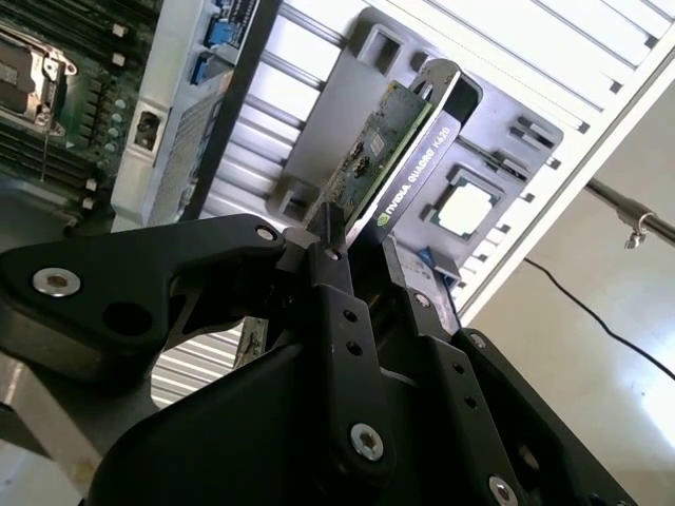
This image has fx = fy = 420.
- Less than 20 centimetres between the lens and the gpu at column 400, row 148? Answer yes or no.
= yes
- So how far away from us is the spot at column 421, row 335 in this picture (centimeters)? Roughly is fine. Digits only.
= 10
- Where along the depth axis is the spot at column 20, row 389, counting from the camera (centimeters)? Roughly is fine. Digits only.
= 6
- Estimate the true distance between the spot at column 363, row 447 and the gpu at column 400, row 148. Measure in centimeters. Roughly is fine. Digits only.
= 9
